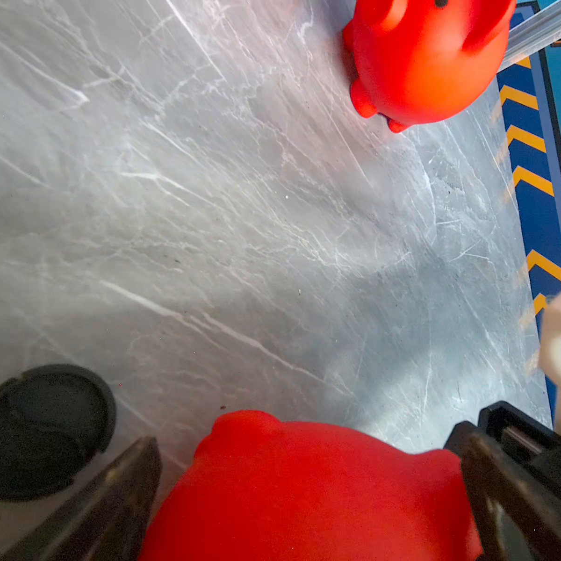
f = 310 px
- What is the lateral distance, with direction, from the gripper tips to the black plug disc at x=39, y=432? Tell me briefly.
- Close to 86 mm to the left.
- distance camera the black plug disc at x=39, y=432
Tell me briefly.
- I'd estimate 98 mm.
